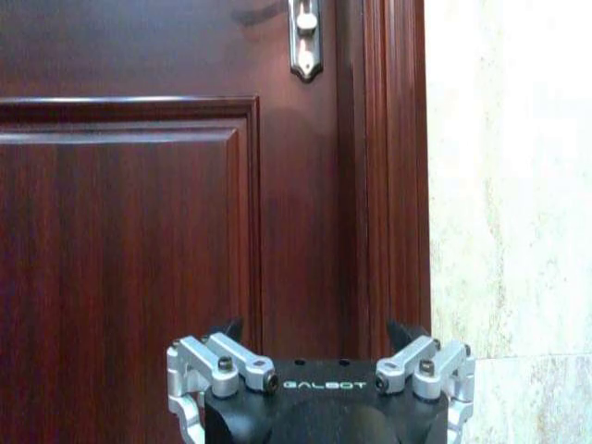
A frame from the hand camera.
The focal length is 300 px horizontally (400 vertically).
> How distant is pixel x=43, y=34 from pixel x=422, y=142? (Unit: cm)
About 51.0 cm apart.
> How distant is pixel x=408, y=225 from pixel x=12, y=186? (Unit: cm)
About 51.6 cm apart.
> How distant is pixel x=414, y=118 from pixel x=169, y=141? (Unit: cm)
About 32.1 cm apart.
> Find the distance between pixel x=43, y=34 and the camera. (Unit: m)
Approximately 0.411 m.
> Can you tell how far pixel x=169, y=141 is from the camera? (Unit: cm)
About 41.9 cm from the camera.
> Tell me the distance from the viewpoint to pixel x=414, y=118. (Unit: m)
Around 0.325 m.
